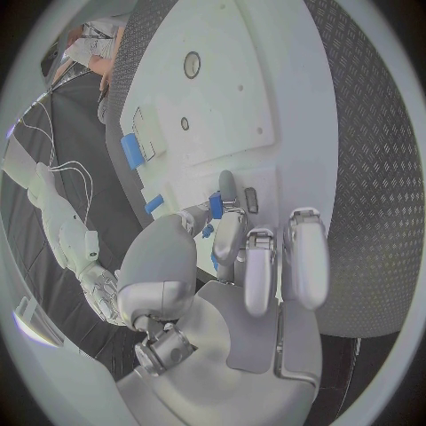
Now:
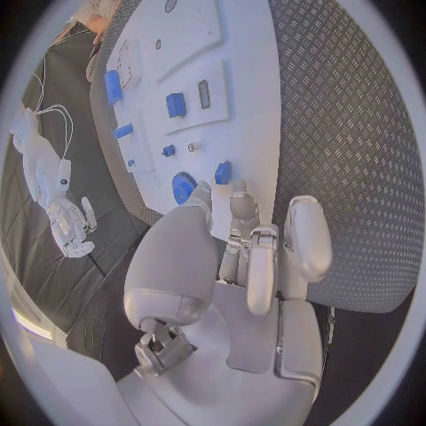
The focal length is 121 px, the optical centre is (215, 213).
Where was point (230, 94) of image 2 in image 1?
[279, 203]
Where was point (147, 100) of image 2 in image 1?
[178, 178]
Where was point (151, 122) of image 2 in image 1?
[185, 200]
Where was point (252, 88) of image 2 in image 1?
[303, 202]
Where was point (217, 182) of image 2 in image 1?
hidden
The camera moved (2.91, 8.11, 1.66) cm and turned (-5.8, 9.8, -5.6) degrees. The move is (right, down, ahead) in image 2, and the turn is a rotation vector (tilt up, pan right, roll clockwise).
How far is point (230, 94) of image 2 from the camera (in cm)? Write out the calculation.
Same point in image 1: (279, 203)
Lens distortion: too large to triangulate
Depth ~ 9.8 cm
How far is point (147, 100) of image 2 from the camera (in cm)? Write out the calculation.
Same point in image 1: (178, 178)
Lens distortion: too large to triangulate
Depth ~ 14.8 cm
